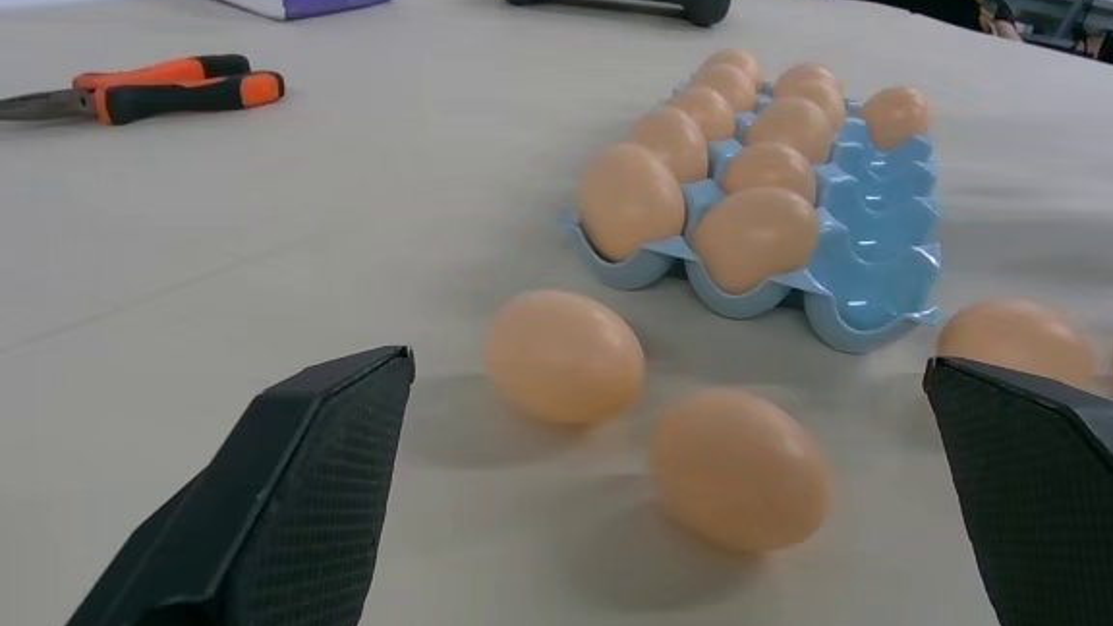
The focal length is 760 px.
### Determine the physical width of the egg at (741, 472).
about 4.2 cm

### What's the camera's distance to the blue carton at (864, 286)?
about 27.7 cm

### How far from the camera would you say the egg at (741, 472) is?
about 17.4 cm

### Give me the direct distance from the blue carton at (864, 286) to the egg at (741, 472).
about 12.9 cm

